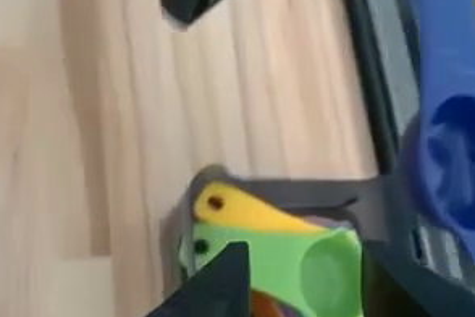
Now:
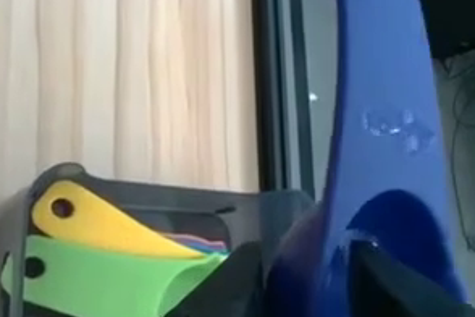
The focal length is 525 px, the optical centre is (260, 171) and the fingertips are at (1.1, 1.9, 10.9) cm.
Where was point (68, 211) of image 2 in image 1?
[220, 204]
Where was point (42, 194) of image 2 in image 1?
[199, 194]
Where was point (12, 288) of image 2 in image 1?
[187, 264]
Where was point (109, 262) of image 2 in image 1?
[255, 239]
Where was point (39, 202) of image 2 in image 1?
[198, 200]
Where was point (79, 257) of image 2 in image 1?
[232, 237]
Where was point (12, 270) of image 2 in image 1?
[186, 252]
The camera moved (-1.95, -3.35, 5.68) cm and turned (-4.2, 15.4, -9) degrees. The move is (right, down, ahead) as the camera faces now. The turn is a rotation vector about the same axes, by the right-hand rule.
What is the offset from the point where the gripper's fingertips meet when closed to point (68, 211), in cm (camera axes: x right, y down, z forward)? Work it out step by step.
Same point in image 1: (220, 204)
Lens distortion: small
Corrected for the turn = (220, 204) rotated by (4.2, -15.4, 9) degrees = (70, 148)
Shift in y = 148 − 211 = -63 px
Pixels from centre = 148 − 171 = -23 px
Depth = (focal length × move down − pixels from centre × move ahead) ÷ shift = (525 × (-3.35) − (-23) × 5.68) ÷ (-63) = (-1758.75 − (-130.64)) ÷ (-63) = -1628.11 ÷ (-63) = 25.8 cm
Right of the camera = (x − centre x) × depth ÷ focal length = (68 − 260) × 25.8 ÷ 525 = -9.4 cm
Down from the camera = (y − centre y) × depth ÷ focal length = (211 − 171) × 25.8 ÷ 525 = 2.0 cm
From the fingertips = (right, down, depth) − fingertips = (-9.4, 2.0, 25.8) − (1.1, 1.9, 10.9) = (-10.5, 0.1, 14.9) cm
Is that point where the fingertips would close? no
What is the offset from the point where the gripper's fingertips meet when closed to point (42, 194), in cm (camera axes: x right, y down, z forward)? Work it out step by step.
Same point in image 1: (199, 194)
Lens distortion: small
Corrected for the turn = (199, 194) rotated by (4.2, -15.4, 9) degrees = (48, 133)
Shift in y = 133 − 194 = -61 px
Pixels from centre = 133 − 171 = -38 px
Depth = (focal length × move down − pixels from centre × move ahead) ÷ shift = (525 × (-3.35) − (-38) × 5.68) ÷ (-61) = (-1758.75 − (-215.84)) ÷ (-61) = -1542.91 ÷ (-61) = 25.3 cm
Right of the camera = (x − centre x) × depth ÷ focal length = (42 − 260) × 25.3 ÷ 525 = -10.5 cm
Down from the camera = (y − centre y) × depth ÷ focal length = (194 − 171) × 25.3 ÷ 525 = 1.1 cm
From the fingertips = (right, down, depth) − fingertips = (-10.5, 1.1, 25.3) − (1.1, 1.9, 10.9) = (-11.6, -0.8, 14.4) cm
Is that point where the fingertips would close? no
